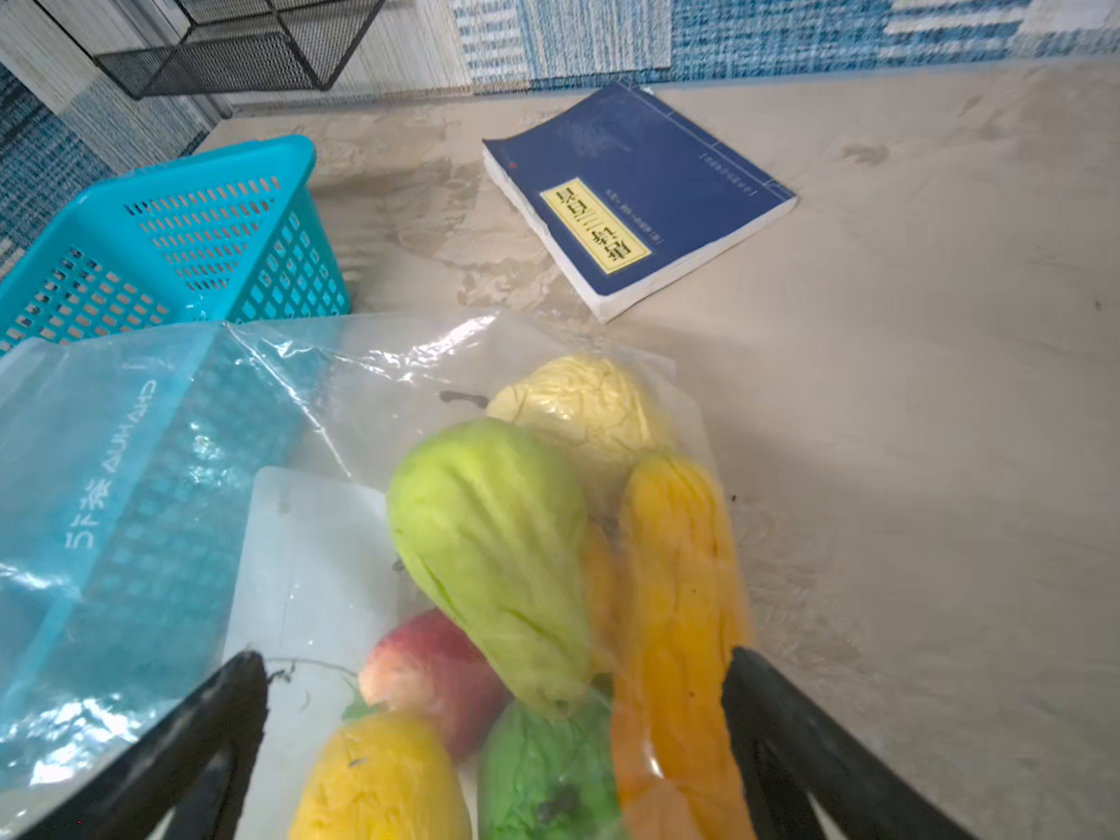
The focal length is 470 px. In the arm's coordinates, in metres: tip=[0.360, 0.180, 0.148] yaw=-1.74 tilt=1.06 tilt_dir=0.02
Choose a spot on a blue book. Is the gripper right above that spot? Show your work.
Blue book: at (635, 194)
Going straight down, the gripper lands at: (589, 709)
Gap right in the image ≈ 0.063 m
Gap up in the image ≈ 0.271 m
Image right, in the arm's axes = (cos(yaw), sin(yaw)) = (cos(-1.74), sin(-1.74)) = (-0.168, -0.986)
Image up, in the arm's axes = (-sin(yaw), cos(yaw)) = (0.986, -0.168)
Move = gap right · image right + gap up · image up = 0.063 · (-0.168, -0.986) + 0.271 · (0.986, -0.168) = (0.257, -0.108) m
Target = tip + move = (0.360, 0.180) + (0.257, -0.108) = (0.617, 0.072) m
Length of the move = √(0.257² + (-0.108)²) = 0.279 m
Lined up (within 0.02 m)? 0.279 ≥ 0.02, so no
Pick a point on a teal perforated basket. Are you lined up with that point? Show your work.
Teal perforated basket: at (192, 240)
Going straight down, the gripper lands at: (589, 709)
Gap right in the image ≈ -0.277 m
Gap up in the image ≈ 0.310 m
Image right, in the arm's axes = (cos(yaw), sin(yaw)) = (cos(-1.74), sin(-1.74)) = (-0.168, -0.986)
Image up, in the arm's axes = (-sin(yaw), cos(yaw)) = (0.986, -0.168)
Move = gap right · image right + gap up · image up = -0.277 · (-0.168, -0.986) + 0.310 · (0.986, -0.168) = (0.352, 0.221) m
Target = tip + move = (0.360, 0.180) + (0.352, 0.221) = (0.712, 0.401) m
Length of the move = √(0.352² + 0.221²) = 0.416 m
Lined up (within 0.02 m)? 0.416 ≥ 0.02, so no
